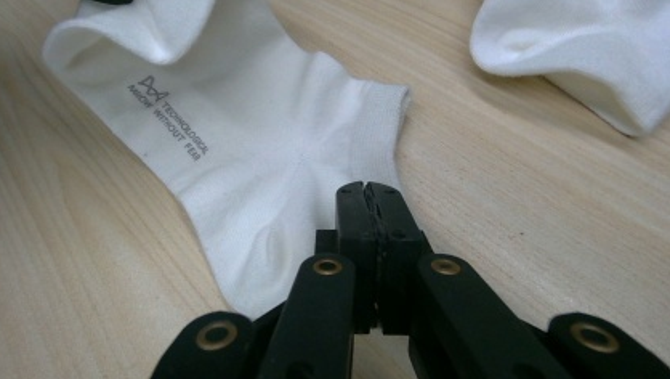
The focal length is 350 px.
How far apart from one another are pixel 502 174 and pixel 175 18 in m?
0.11

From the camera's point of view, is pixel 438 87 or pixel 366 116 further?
pixel 438 87

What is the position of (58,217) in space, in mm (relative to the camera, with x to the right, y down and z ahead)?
(-104, 11, 130)

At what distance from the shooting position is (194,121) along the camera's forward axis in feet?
0.42

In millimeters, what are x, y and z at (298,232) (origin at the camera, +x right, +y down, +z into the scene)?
(-10, 12, 96)

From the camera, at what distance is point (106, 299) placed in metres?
0.11

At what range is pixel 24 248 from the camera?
125 mm

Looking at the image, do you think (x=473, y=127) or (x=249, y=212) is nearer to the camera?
(x=249, y=212)

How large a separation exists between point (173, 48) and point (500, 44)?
0.12 meters

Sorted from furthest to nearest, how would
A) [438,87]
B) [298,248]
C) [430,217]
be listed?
[438,87] → [430,217] → [298,248]

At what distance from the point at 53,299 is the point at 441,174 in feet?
0.45

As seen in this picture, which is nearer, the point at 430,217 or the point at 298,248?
the point at 298,248

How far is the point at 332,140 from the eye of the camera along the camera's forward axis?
11.5 cm

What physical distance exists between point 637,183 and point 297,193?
0.363 ft

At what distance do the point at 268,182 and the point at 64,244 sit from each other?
8.1cm

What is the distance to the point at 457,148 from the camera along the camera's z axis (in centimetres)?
12.6

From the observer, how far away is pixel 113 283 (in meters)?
0.12

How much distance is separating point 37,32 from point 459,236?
0.23 meters

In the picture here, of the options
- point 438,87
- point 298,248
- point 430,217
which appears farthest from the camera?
point 438,87

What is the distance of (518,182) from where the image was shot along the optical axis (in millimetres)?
118

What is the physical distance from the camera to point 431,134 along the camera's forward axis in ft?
0.43

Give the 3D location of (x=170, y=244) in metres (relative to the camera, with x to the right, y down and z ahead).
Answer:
(-0.057, 0.019, 0.120)

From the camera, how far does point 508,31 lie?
0.437ft
